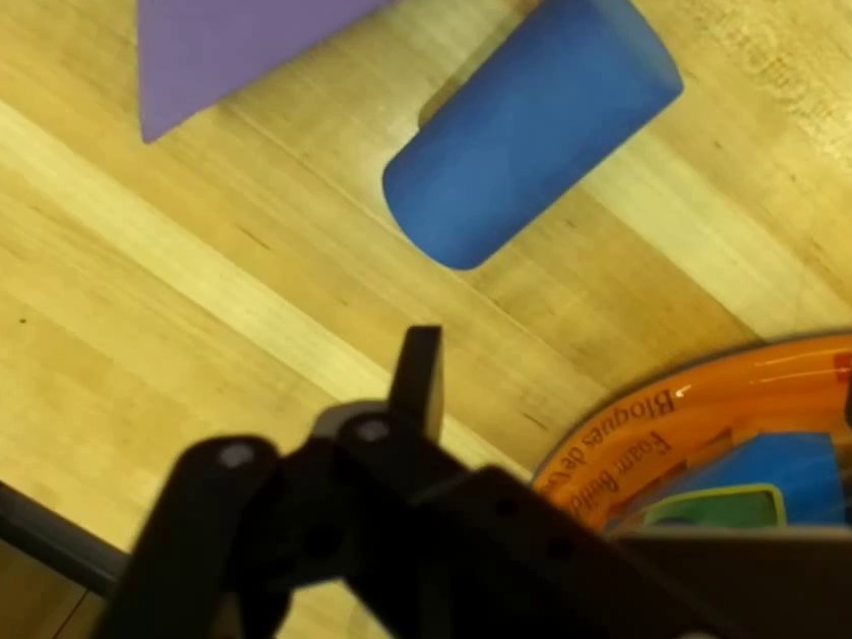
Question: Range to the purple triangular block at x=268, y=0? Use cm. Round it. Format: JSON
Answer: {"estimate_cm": 17}

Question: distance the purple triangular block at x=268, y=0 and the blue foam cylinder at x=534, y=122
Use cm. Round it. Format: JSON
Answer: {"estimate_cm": 7}

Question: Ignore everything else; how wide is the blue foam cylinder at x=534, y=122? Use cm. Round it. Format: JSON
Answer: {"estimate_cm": 4}

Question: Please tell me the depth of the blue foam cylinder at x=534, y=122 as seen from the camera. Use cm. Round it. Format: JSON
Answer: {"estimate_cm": 18}

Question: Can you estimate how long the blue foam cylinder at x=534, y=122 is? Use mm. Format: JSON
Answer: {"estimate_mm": 81}

